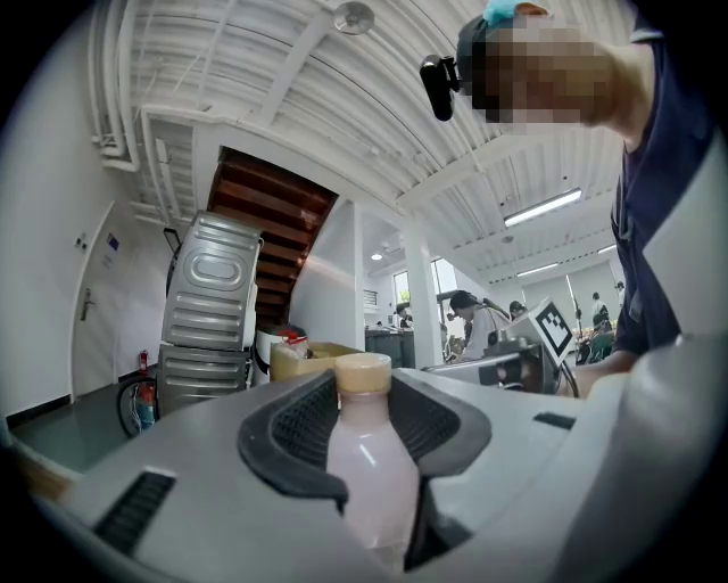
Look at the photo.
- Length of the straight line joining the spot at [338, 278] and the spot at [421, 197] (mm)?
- 1292 millimeters
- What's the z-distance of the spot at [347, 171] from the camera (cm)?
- 140.2 centimeters
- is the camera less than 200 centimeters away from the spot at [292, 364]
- Yes
